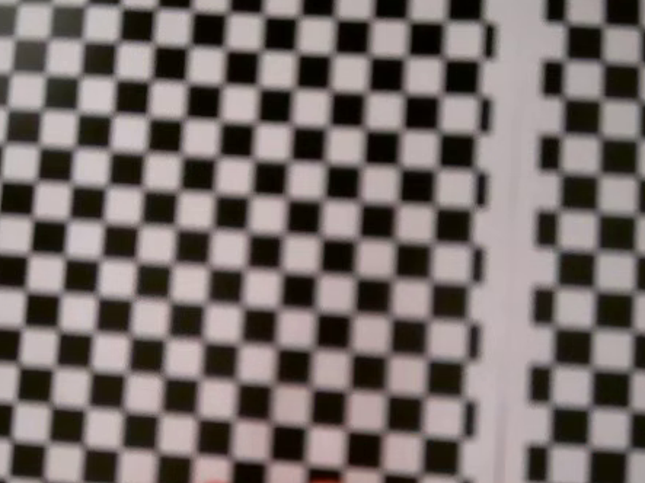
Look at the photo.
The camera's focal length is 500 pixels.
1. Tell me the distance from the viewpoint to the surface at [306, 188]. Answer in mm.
92
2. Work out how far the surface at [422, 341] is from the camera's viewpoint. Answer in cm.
9.0
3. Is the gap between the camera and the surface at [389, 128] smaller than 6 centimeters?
no
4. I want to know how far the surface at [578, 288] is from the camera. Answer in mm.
92
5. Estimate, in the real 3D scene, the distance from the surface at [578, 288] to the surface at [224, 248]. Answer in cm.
6.3
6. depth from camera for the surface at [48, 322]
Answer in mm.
88
